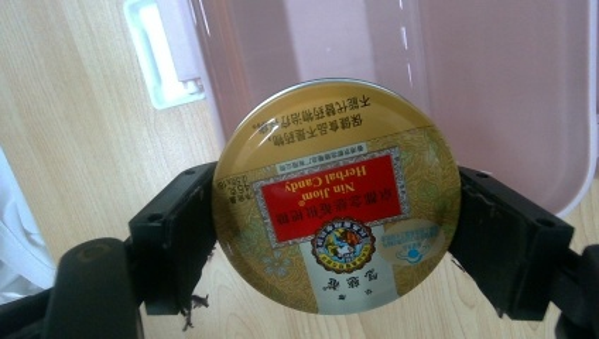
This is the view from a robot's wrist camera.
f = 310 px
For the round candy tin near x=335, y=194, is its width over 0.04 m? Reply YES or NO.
YES

